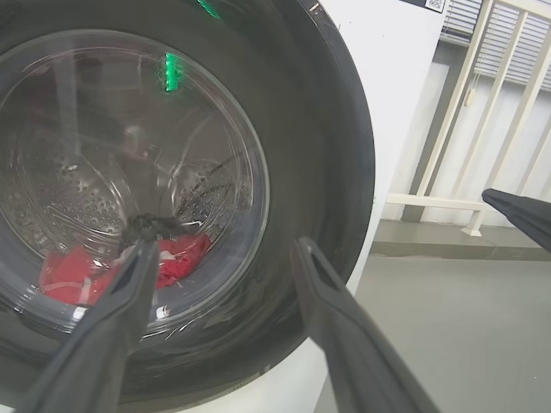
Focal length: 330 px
Query: Does the white railing at 524,105 lie farther from the camera than the surface at 488,309?
A) No
B) Yes
Result: B)
Query: Along the viewing direction, how far away is the surface at 477,288?
A) 141 cm
B) 65 cm
Result: A)
Query: Distance between the surface at 1,71 and the white railing at 524,105 please
A) 188 cm
B) 89 cm
C) 394 cm
D) 827 cm
Result: A)
Query: Let me know the depth of the surface at 272,138.
A) 31 cm
B) 4 cm
C) 8 cm
D) 15 cm
Result: A)
Query: Which is closest to the camera between the surface at 153,26 and the surface at 253,358?
A) the surface at 253,358
B) the surface at 153,26
Result: B)
